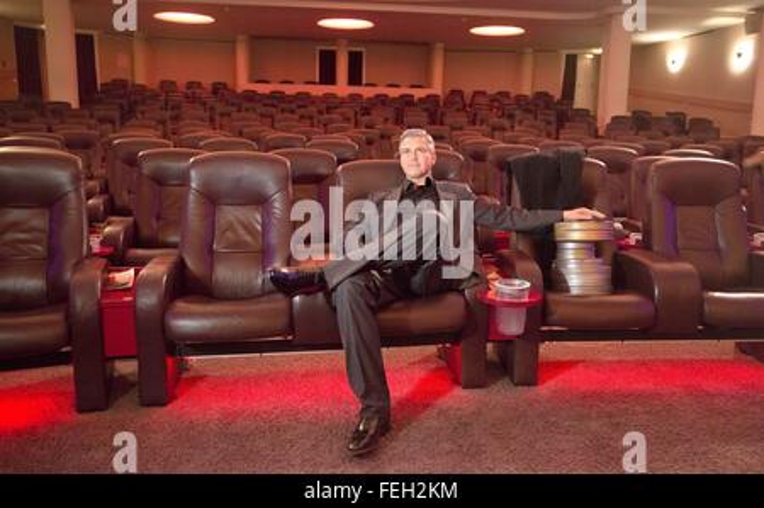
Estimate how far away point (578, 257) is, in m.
2.69
